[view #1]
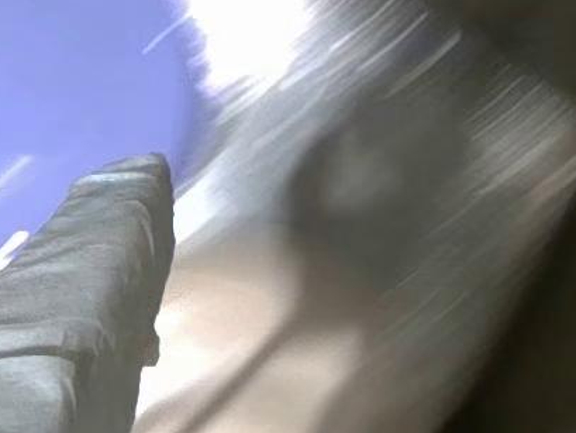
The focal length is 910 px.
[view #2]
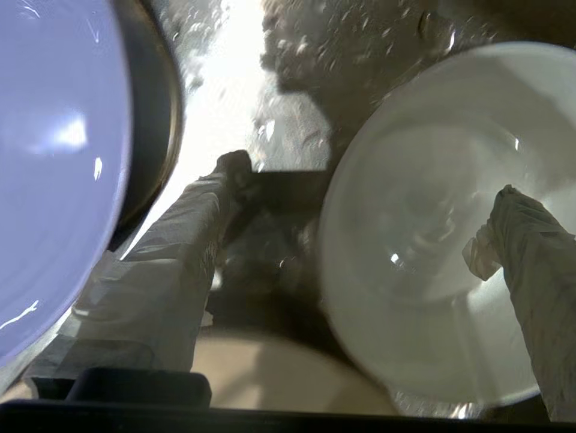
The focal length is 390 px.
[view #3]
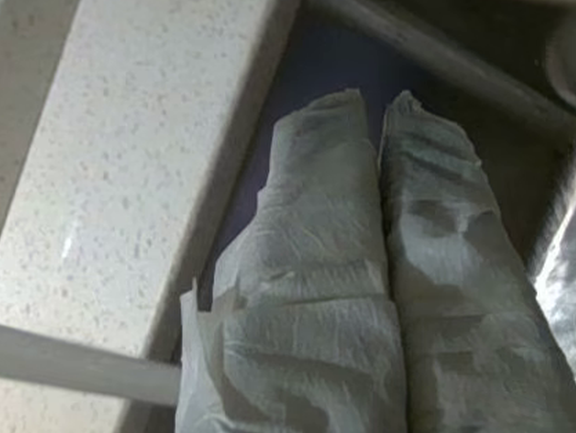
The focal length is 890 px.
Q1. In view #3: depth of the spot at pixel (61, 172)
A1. Around 45.0 centimeters.

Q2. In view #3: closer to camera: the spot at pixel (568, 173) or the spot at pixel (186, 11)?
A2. The spot at pixel (186, 11).

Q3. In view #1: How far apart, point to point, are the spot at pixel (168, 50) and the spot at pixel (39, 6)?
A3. Around 6.2 centimeters.

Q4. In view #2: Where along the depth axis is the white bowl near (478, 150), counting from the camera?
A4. Around 14.8 centimeters.

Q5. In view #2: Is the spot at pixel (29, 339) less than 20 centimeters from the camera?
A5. Yes.

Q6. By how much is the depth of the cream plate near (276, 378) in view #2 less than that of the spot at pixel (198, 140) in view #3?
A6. 22.0 centimeters.

